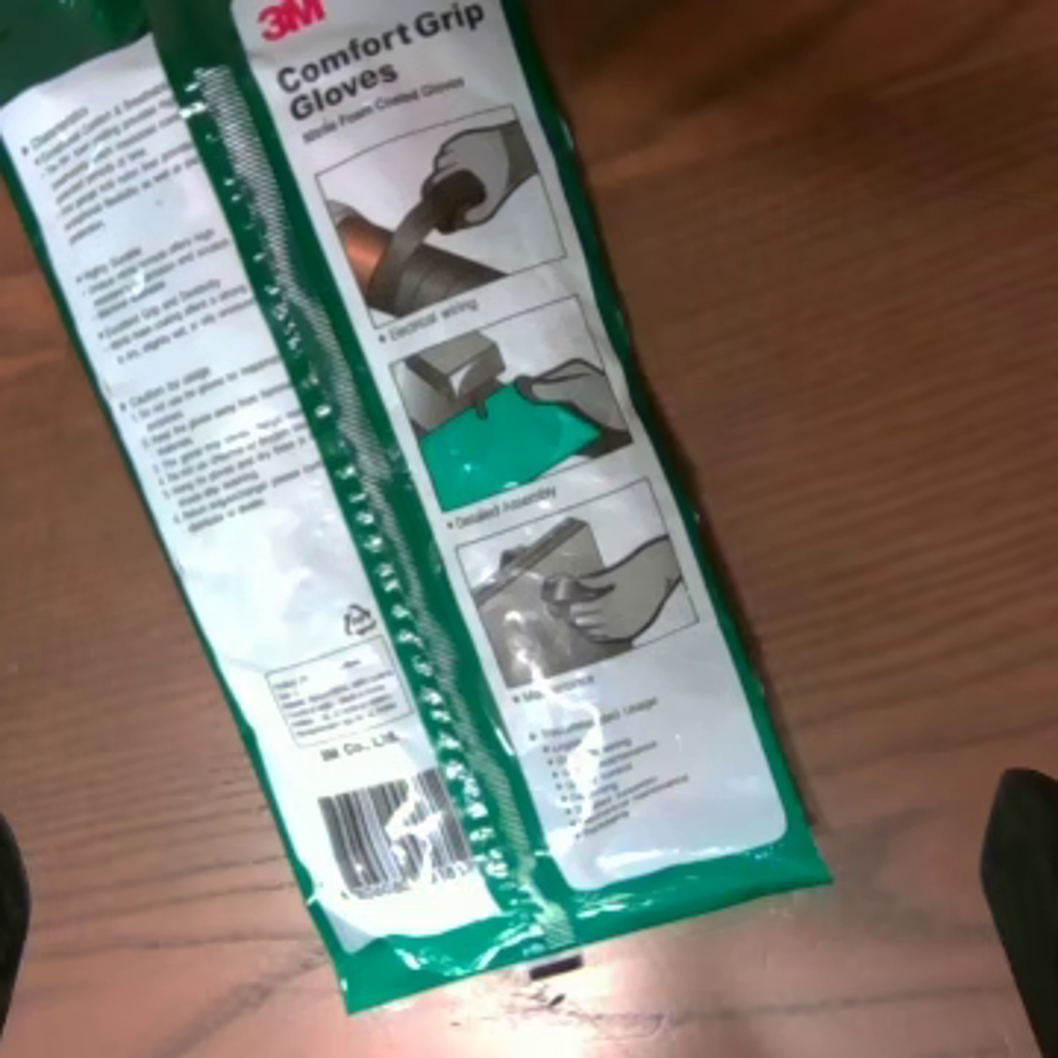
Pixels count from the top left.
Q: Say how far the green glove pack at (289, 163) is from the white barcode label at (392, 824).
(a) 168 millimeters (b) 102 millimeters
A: (a) 168 millimeters
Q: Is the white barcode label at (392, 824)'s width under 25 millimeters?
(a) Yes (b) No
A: (b) No
